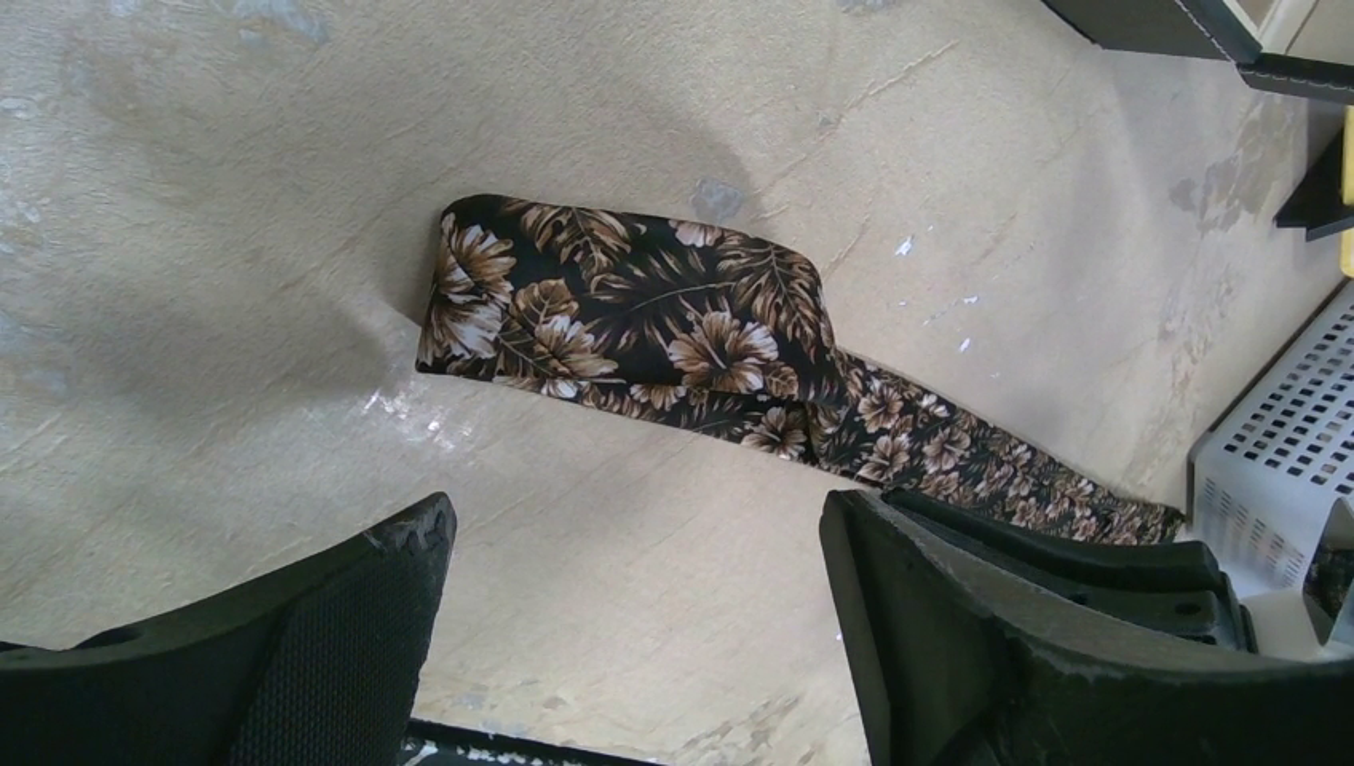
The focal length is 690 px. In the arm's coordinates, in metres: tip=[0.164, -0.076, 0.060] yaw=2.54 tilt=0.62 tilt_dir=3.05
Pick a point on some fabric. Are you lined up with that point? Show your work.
Fabric: at (645, 318)
Going straight down, the gripper lands at: (551, 392)
Error right in the picture ≈ 0.014 m
Error up in the picture ≈ 0.030 m
Picture right, in the arm's axes = (cos(yaw), sin(yaw)) = (cos(2.54), sin(2.54)) = (-0.824, 0.566)
Picture up, in the arm's axes = (-sin(yaw), cos(yaw)) = (-0.566, -0.824)
Move = error right × picture right + error up × picture up = 0.014 × (-0.824, 0.566) + 0.030 × (-0.566, -0.824) = (-0.029, -0.017) m
New position = tip + move = (0.164, -0.076) + (-0.029, -0.017) = (0.135, -0.093) m
Length of the move = √((-0.029)² + (-0.017)²) = 0.034 m
Lined up (within 0.02 m)? 0.034 ≥ 0.02, so no
